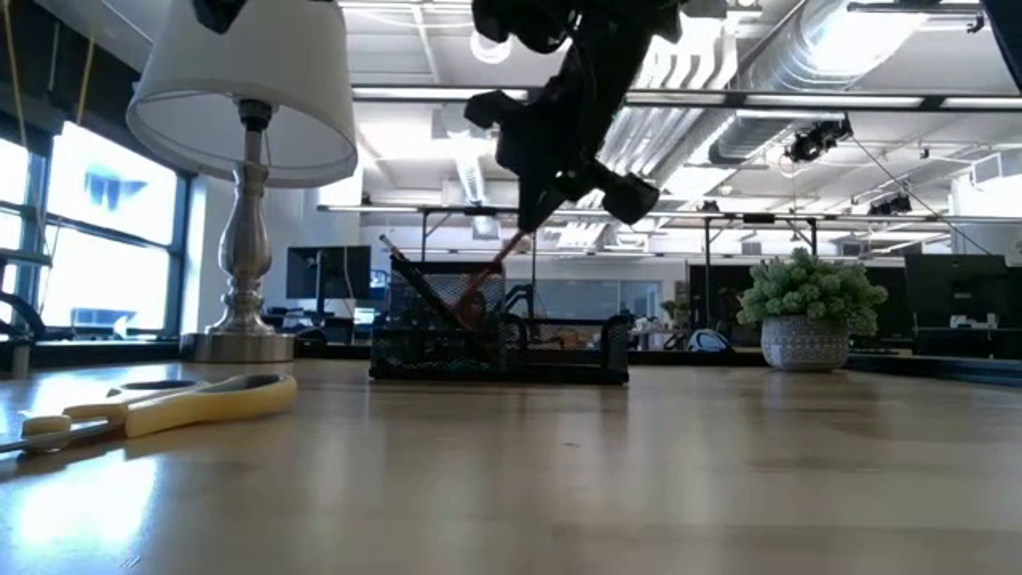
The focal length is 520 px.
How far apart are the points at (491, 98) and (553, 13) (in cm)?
9.8
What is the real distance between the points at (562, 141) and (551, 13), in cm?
9.0
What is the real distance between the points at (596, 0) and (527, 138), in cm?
10.7
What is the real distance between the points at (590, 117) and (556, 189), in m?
0.066
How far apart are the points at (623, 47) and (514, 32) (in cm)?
8.6
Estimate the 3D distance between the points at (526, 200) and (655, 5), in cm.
18.6
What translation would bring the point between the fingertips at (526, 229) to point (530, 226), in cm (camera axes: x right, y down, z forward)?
0.4, -0.2, -1.2
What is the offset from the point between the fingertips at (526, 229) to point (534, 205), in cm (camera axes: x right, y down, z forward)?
0.7, -2.1, -1.4
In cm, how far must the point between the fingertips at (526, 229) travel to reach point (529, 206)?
2.9
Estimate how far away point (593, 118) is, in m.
0.397
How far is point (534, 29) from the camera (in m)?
0.387
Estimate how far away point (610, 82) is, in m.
0.389
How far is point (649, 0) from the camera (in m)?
0.373
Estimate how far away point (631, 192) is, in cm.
41.3
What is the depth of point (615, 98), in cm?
40.1
